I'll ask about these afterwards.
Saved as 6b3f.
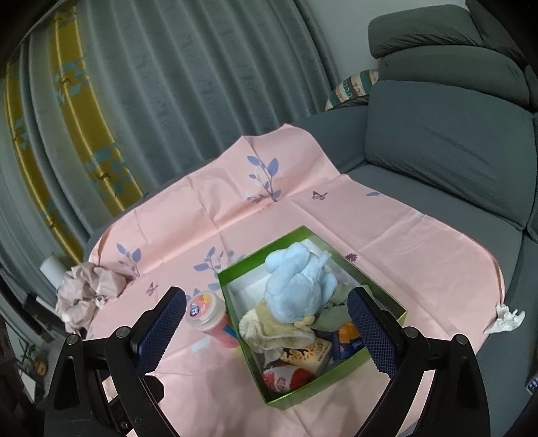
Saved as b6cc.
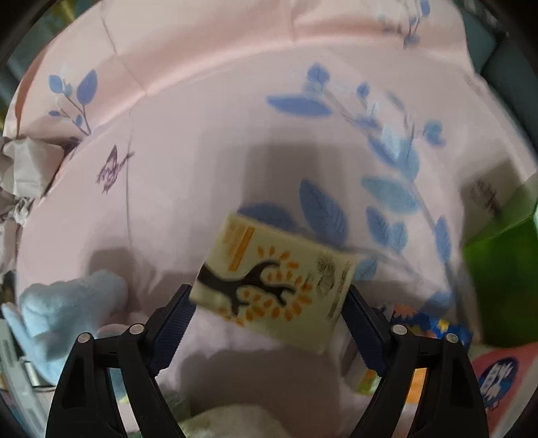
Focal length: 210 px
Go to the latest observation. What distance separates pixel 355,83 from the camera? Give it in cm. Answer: The depth is 15.4 centimetres.
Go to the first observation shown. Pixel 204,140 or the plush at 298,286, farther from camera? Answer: Farther: pixel 204,140
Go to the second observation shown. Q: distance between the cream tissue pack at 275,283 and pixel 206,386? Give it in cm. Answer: Estimated: 8.7 centimetres.
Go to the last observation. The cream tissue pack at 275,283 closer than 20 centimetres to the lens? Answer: Yep.
